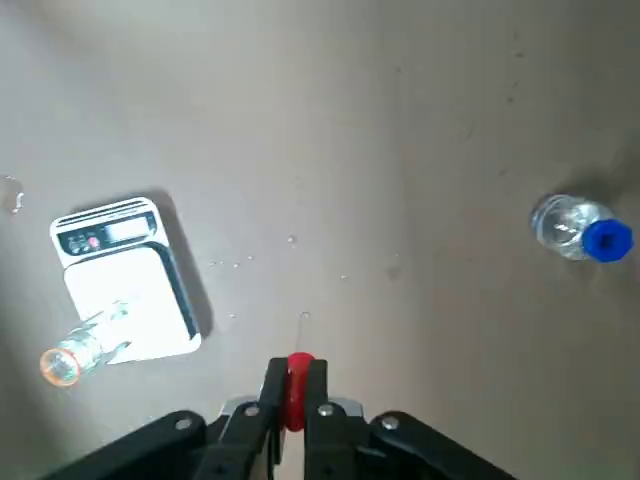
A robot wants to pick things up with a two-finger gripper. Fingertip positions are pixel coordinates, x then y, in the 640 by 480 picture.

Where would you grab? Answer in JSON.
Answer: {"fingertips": [[75, 314], [97, 387]]}

